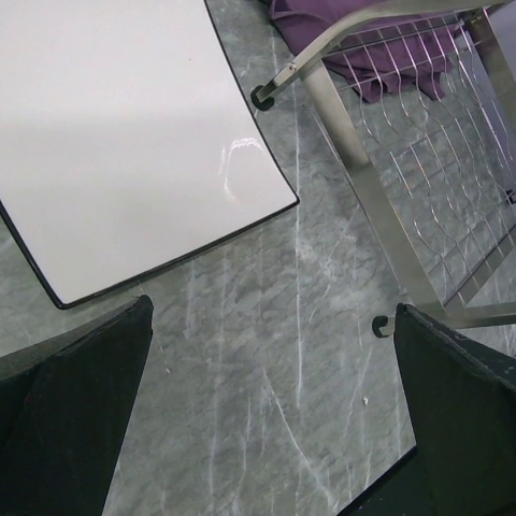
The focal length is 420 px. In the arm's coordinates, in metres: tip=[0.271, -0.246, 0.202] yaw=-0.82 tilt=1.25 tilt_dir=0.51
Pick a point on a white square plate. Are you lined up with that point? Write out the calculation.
White square plate: at (106, 129)
Going straight down, the gripper lands at: (125, 345)
Offset right in the picture ≈ -0.036 m
Offset up in the picture ≈ 0.154 m
Picture right, in the arm's axes = (cos(yaw), sin(yaw)) = (cos(-0.82), sin(-0.82)) = (0.682, -0.731)
Picture up, in the arm's axes = (-sin(yaw), cos(yaw)) = (0.731, 0.682)
Move = offset right × picture right + offset up × picture up = -0.036 × (0.682, -0.731) + 0.154 × (0.731, 0.682) = (0.088, 0.131) m
Goal = tip + move = (0.271, -0.246) + (0.088, 0.131) = (0.359, -0.115) m
Distance to move = √(0.088² + 0.131²) = 0.158 m
Lined up (within 0.02 m)? 0.158 ≥ 0.02, so no
